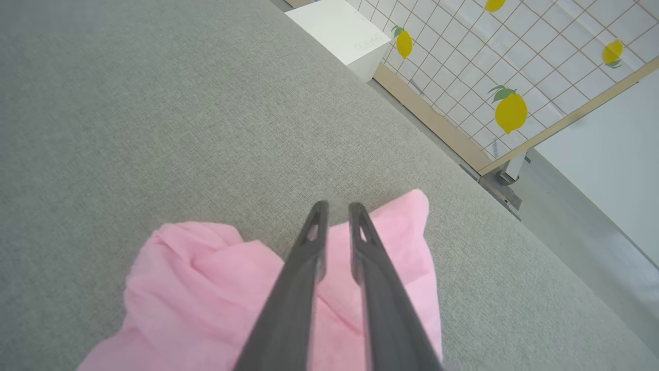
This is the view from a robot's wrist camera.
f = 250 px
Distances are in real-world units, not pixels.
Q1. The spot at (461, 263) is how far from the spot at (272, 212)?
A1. 16.6 centimetres

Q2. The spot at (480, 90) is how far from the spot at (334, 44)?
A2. 38.6 centimetres

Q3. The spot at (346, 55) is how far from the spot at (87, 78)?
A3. 55.2 centimetres

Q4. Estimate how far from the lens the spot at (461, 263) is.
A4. 21.8 centimetres

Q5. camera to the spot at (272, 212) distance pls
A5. 18.9 centimetres

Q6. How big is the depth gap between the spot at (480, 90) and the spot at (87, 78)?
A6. 44.3 centimetres

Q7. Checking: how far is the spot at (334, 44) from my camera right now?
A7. 64.1 centimetres

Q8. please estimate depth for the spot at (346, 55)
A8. 63.4 centimetres

